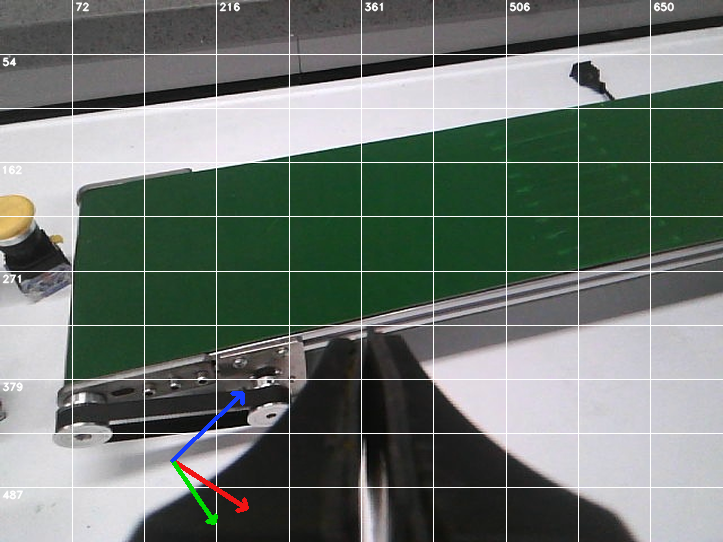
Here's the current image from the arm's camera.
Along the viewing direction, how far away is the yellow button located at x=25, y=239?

Roughly 15.0 inches

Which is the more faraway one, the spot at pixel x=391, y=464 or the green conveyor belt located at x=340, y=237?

The green conveyor belt located at x=340, y=237

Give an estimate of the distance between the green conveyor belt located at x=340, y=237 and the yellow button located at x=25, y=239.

Roughly 8.4 inches

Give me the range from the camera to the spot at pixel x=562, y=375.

Roughly 15.0 inches

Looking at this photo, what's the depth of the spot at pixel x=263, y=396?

Roughly 12.7 inches

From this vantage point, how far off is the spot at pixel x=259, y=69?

Roughly 22.3 inches

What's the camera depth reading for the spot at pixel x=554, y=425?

Roughly 14.2 inches

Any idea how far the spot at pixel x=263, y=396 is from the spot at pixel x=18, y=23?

Roughly 15.6 inches

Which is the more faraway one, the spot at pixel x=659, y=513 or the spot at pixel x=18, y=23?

The spot at pixel x=18, y=23

